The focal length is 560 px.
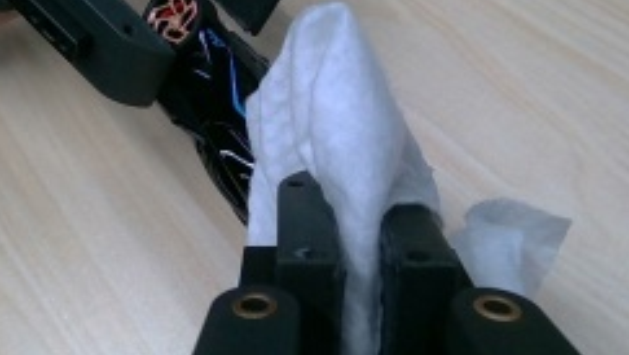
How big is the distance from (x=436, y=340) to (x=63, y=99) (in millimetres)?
213

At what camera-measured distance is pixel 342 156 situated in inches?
3.39

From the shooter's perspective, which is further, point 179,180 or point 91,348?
point 179,180

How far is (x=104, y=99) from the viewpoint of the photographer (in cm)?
23.5

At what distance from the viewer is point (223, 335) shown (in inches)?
2.44

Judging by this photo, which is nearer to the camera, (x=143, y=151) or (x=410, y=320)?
(x=410, y=320)

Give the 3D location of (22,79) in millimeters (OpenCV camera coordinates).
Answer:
(-134, -45, 249)

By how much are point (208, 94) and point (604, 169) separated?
0.421 ft

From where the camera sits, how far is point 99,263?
19.5 cm

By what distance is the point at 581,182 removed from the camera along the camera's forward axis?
185mm

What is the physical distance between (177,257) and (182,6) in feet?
0.274

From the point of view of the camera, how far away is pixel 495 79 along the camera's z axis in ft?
0.691

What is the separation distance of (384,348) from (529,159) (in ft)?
0.438

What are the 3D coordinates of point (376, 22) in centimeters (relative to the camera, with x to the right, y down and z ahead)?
(2.5, -6.4, 23.4)

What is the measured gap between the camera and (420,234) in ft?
0.266

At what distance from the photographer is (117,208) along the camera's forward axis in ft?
0.675

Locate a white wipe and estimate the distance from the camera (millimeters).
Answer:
[340,107], 85 millimeters

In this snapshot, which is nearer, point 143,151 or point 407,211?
point 407,211
